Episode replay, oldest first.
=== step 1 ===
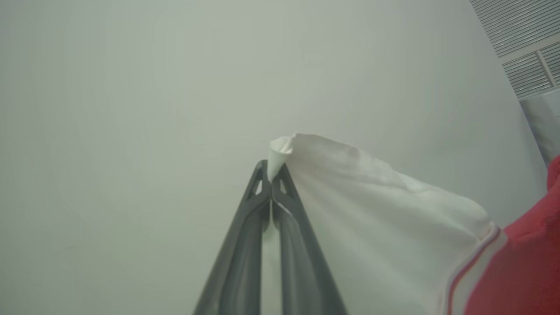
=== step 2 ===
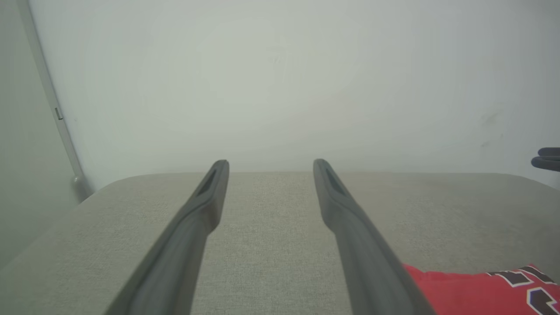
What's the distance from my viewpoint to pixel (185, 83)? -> About 61.4 cm.
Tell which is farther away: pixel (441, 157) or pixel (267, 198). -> Pixel (441, 157) is the more distant one.
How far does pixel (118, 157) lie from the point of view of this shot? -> Its depth is about 69.7 cm.
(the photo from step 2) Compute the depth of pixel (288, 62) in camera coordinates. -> About 60.2 cm from the camera.
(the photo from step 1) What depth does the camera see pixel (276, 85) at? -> Pixel (276, 85) sits about 53.0 cm away.
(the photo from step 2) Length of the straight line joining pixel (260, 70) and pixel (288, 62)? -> Approximately 8.2 cm.
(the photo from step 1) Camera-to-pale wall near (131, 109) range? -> Looks like 49.8 cm.
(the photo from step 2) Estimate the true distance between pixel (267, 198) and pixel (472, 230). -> I get 33.9 cm.
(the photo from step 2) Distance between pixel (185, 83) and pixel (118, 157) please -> Around 35.0 cm.
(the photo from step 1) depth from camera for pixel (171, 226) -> The camera is 48.9 cm from pixel (171, 226).
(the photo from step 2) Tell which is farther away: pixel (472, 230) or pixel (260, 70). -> Pixel (260, 70) is more distant.
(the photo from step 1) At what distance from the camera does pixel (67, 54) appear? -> Looks like 49.4 cm.
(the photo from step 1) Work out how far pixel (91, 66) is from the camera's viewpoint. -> About 49.7 cm from the camera.
